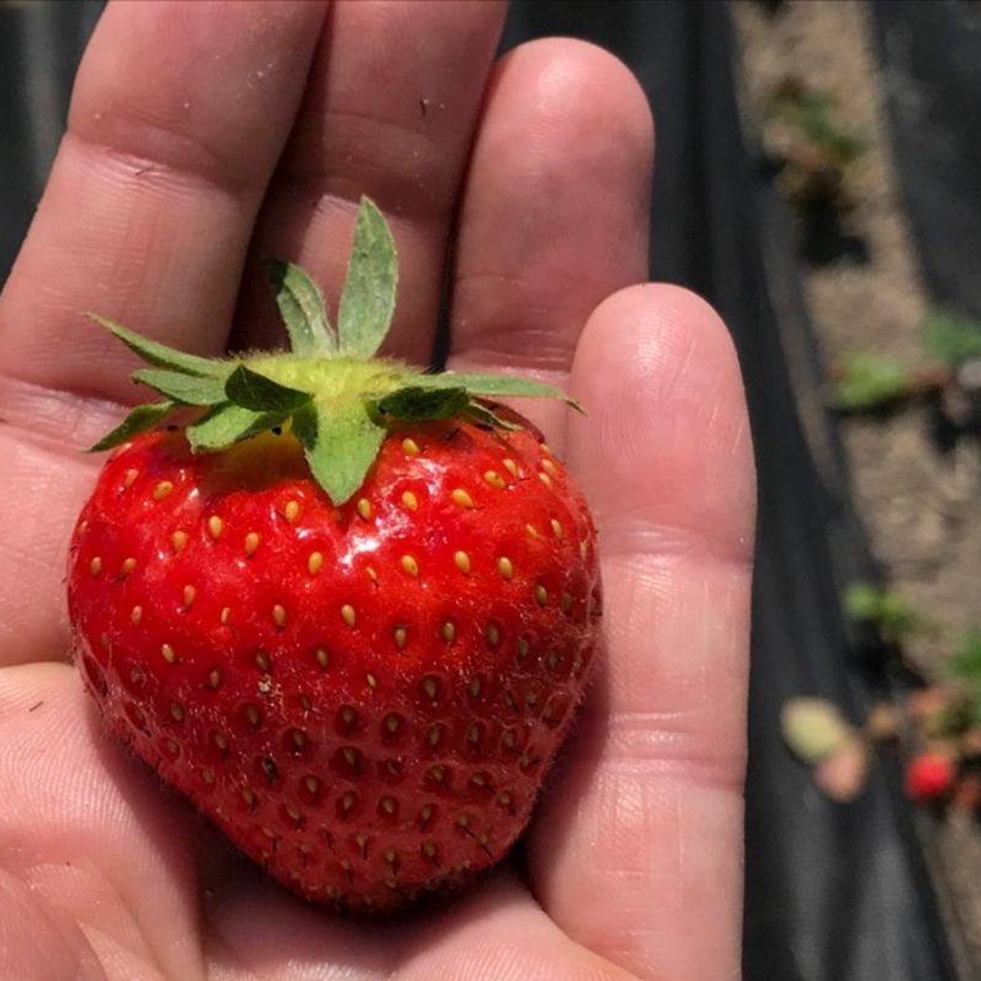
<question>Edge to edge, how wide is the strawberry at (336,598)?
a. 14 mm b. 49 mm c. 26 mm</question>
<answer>b.</answer>
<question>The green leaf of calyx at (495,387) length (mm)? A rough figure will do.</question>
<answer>16 mm</answer>
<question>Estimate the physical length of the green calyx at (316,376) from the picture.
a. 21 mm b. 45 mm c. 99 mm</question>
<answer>b.</answer>
